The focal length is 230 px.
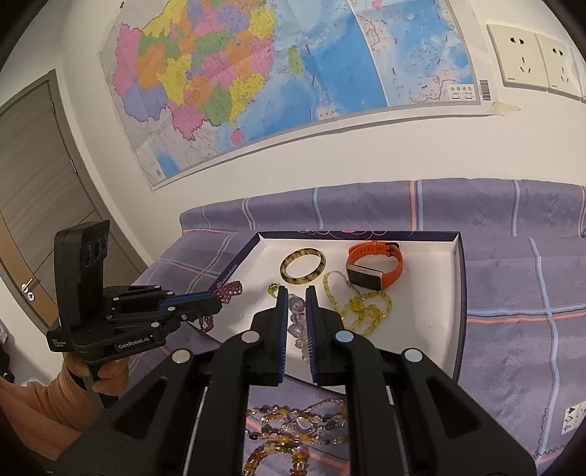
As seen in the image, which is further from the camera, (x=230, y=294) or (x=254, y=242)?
(x=254, y=242)

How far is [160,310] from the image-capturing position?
0.160 meters

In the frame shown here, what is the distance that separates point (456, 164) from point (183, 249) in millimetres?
578

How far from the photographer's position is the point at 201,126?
414mm

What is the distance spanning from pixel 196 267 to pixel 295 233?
0.221 meters

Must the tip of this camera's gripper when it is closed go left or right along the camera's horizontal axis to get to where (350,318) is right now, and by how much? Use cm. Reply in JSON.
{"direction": "right", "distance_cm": 5.5}

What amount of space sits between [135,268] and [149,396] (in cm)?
161.9

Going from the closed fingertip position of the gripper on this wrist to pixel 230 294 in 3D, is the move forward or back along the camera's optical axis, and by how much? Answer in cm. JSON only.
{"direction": "forward", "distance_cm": 7.9}

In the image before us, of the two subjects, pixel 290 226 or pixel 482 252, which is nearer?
pixel 482 252

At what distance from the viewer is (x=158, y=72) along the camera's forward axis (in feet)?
1.152

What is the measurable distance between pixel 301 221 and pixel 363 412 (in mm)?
384

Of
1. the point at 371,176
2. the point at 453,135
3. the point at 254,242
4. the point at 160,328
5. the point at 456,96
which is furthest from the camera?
the point at 254,242

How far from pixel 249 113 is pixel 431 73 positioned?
11.77 inches

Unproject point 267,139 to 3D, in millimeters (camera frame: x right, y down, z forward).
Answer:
(-49, -172, 372)

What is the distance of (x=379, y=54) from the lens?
0.204 metres

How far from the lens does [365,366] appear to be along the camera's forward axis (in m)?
0.060

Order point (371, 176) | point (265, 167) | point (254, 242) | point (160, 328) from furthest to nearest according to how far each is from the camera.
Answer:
1. point (265, 167)
2. point (254, 242)
3. point (371, 176)
4. point (160, 328)

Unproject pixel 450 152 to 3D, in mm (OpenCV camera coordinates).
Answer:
(217, -118, 243)

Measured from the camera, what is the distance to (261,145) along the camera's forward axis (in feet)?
1.270

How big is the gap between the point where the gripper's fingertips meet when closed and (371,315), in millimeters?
115

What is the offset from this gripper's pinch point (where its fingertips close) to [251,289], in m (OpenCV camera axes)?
(-0.062, 0.038, 0.178)

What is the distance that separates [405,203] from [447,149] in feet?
0.347

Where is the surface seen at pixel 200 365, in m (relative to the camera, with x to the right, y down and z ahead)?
(-0.034, 0.046, 0.065)

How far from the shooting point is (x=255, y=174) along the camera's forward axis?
0.441 m

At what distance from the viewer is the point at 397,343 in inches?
6.77

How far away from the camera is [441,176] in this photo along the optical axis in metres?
0.271

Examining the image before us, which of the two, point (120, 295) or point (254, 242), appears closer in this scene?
point (120, 295)
